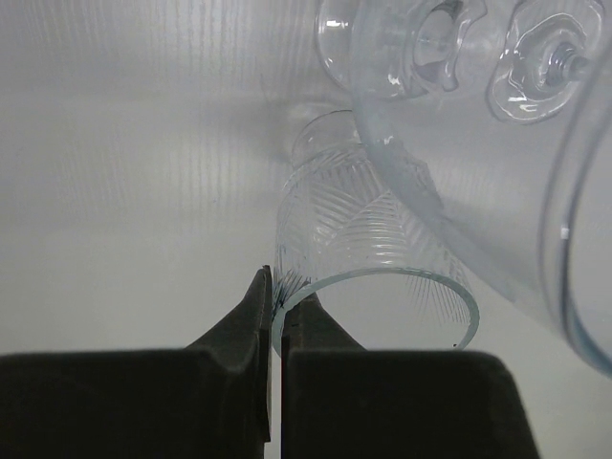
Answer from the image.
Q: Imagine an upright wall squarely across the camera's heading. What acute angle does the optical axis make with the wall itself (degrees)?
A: 31 deg
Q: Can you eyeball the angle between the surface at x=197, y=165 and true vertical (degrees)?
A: 90 deg
